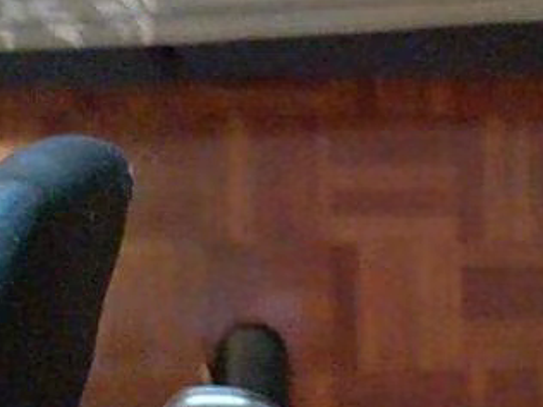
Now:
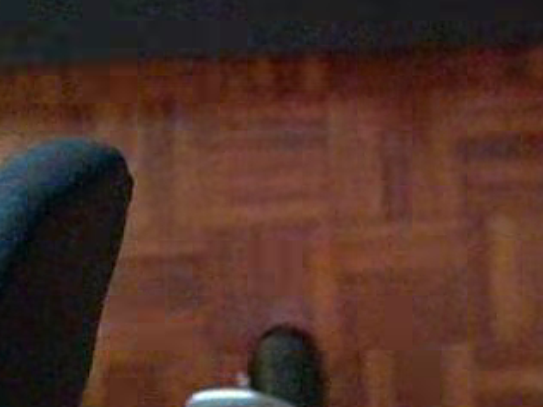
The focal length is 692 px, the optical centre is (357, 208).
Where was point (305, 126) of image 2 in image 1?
out of view
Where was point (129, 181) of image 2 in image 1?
on the gripper
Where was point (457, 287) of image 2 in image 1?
out of view
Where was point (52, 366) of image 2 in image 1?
on the gripper
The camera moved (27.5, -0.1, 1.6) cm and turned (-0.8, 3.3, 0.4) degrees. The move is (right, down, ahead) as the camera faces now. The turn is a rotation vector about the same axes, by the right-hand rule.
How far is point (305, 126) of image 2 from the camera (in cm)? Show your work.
Same point in image 1: out of view, so can't triangulate
Depth by eye ≈ 68.7 cm
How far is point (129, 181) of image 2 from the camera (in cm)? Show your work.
Same point in image 1: it moves with the camera, so can't triangulate
Depth by eye ≈ 10.5 cm
